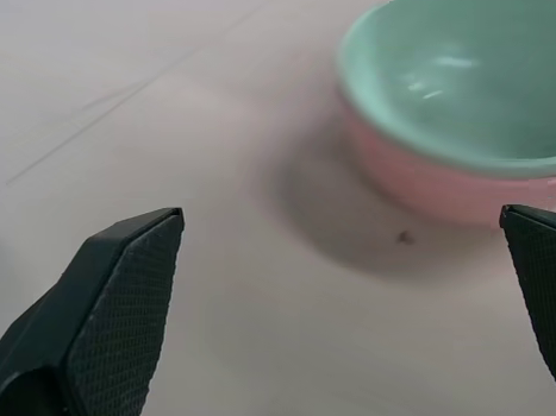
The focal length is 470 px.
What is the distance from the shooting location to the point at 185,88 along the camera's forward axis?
0.344 metres

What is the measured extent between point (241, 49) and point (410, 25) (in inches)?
6.46

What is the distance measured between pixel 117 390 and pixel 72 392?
0.038 ft

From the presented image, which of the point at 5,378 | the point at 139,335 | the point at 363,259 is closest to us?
the point at 5,378

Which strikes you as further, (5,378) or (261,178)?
(261,178)

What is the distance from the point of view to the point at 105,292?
6.7 cm

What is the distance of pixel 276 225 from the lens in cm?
24.3

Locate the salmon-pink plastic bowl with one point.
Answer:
[479, 189]

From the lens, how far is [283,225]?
24.3cm

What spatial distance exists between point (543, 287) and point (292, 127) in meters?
0.228

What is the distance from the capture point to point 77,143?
0.312m

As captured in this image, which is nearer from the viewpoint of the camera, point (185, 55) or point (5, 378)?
point (5, 378)

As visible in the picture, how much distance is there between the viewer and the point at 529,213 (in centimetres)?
9.2

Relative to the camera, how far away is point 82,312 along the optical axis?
63 millimetres

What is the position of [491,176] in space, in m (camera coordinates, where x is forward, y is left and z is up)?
(0.172, -0.080, 0.012)

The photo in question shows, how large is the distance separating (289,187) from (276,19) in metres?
0.209

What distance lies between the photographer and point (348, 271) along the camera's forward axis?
22.0cm

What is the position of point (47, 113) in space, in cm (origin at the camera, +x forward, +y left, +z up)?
(33.9, 16.5, 6.8)
